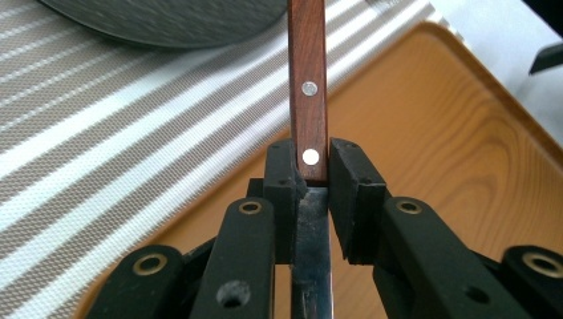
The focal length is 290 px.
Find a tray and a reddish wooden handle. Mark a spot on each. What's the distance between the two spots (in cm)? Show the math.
Tray: pixel (462, 153), depth ≈ 24.8 cm
Reddish wooden handle: pixel (303, 40), depth ≈ 10.6 cm
Offset across the image ≈ 15.4 cm
Depth offset = 24.8 − 10.6 = 14.2 cm
Straight-line distance = √(offset across the image² + depth offset²) = √(15.4² + 14.2²) = 20.9 cm
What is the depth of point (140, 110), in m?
0.177
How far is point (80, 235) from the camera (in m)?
0.146
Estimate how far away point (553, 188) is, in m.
0.271
